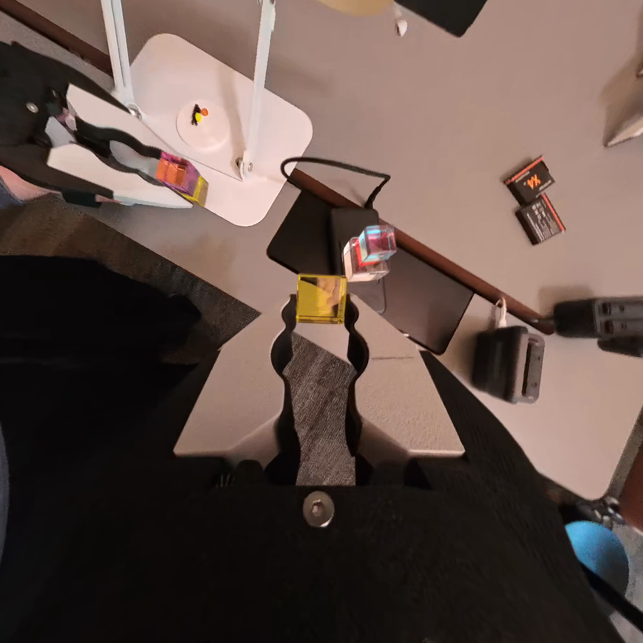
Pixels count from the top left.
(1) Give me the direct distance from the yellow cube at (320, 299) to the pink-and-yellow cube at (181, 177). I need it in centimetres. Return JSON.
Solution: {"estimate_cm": 20.0}
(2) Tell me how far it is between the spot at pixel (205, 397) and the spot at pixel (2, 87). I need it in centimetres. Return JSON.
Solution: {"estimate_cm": 28.2}
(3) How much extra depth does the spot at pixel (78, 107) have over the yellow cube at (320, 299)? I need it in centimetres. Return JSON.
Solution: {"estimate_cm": 8.0}
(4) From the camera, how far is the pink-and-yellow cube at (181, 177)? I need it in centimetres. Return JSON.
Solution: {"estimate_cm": 23.8}
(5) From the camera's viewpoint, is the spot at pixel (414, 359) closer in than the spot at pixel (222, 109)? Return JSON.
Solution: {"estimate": true}
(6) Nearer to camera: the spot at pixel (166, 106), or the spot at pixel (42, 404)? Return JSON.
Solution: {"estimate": "spot at pixel (42, 404)"}
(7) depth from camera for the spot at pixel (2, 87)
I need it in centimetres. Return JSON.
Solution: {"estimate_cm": 18.5}
